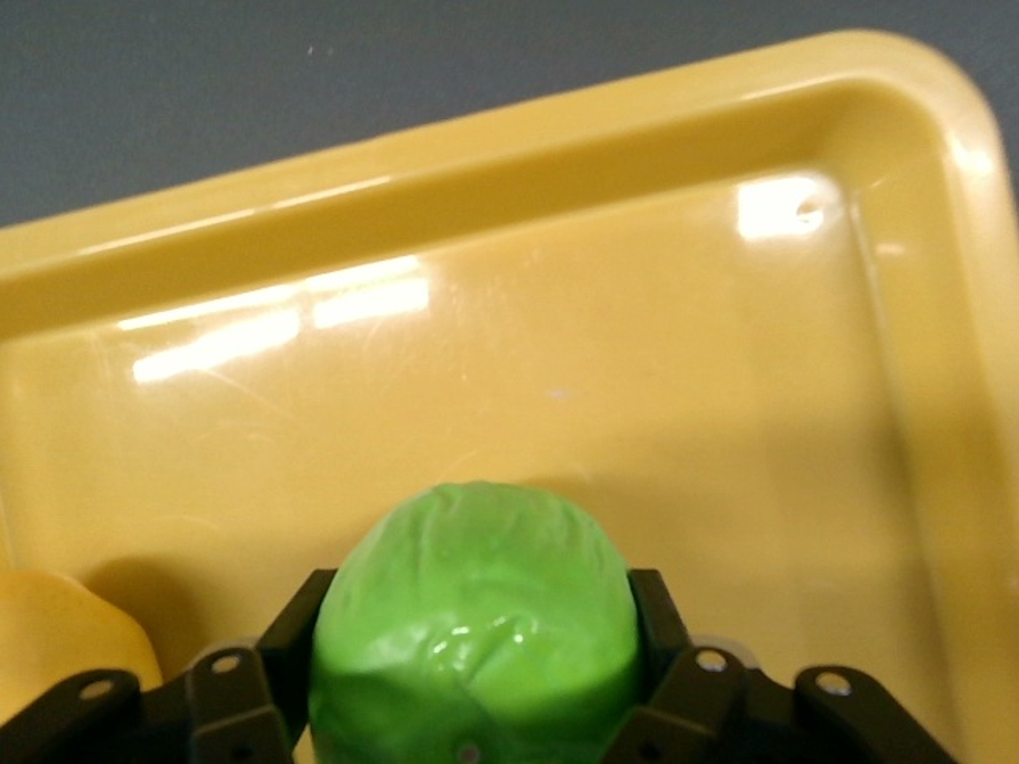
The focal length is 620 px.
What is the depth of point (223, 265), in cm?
18.7
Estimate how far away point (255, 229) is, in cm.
17.5
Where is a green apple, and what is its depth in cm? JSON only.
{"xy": [475, 623], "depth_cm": 11.1}
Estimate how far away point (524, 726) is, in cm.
10.8
